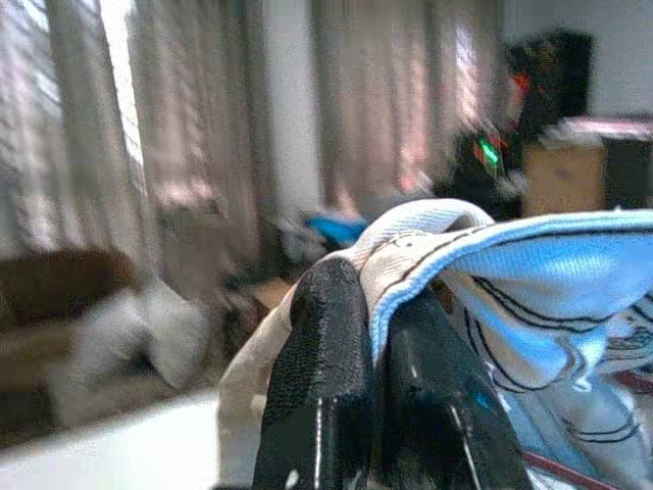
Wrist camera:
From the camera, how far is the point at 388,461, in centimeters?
about 6.4 cm
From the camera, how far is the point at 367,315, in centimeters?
about 6.9 cm
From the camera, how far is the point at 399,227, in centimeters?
about 10.0 cm
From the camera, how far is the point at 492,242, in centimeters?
about 7.4 cm
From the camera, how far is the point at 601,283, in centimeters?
about 7.8 cm
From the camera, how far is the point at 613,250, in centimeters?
about 7.4 cm
